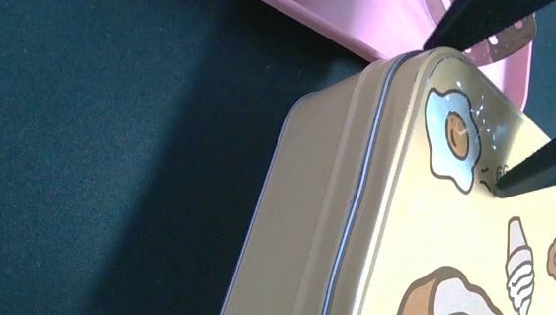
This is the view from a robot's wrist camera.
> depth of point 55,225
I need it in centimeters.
That's 12.6 cm.
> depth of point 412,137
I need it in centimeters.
That's 10.8 cm.
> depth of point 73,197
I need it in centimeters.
That's 13.0 cm.
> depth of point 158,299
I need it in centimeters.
That's 13.8 cm.
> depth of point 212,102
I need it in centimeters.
That's 15.4 cm.
